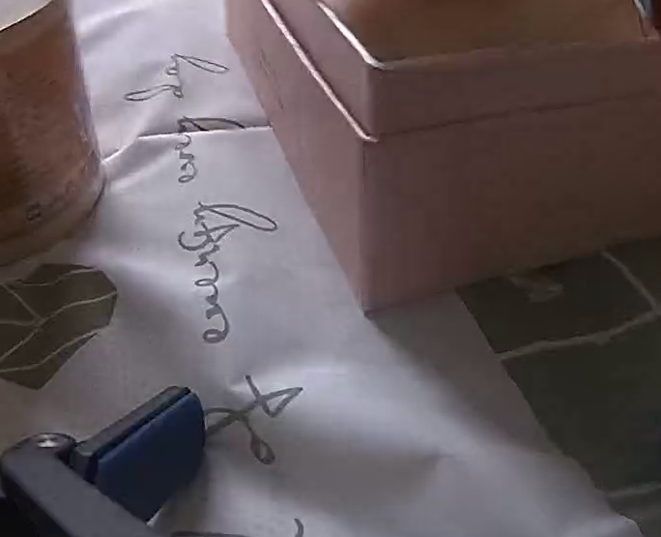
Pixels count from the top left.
Operator: Depth reading at the spot at pixel column 581, row 426?
Options: 5.8 inches | 2.7 inches
Robot: 5.8 inches
Operator: What distance separates the spot at pixel column 153, row 56 from the camera?
Options: 28.2 inches | 7.6 inches | 11.7 inches | 18.2 inches
Robot: 11.7 inches
Operator: Determine the distance from the spot at pixel column 581, row 426 to the spot at pixel column 610, row 423. Report lengths in inches.
Robot: 0.3 inches
Operator: What distance is the spot at pixel column 375, row 136 from the camera at?
Options: 10.1 inches | 5.9 inches | 3.5 inches
Robot: 5.9 inches
Operator: I want to know how far the spot at pixel column 565, row 103 is from the camera.
Options: 10.2 inches | 6.3 inches
Robot: 6.3 inches
Operator: Which is nearer in depth, the spot at pixel column 104, row 139 or the spot at pixel column 610, row 423?
Options: the spot at pixel column 610, row 423 | the spot at pixel column 104, row 139
Robot: the spot at pixel column 610, row 423
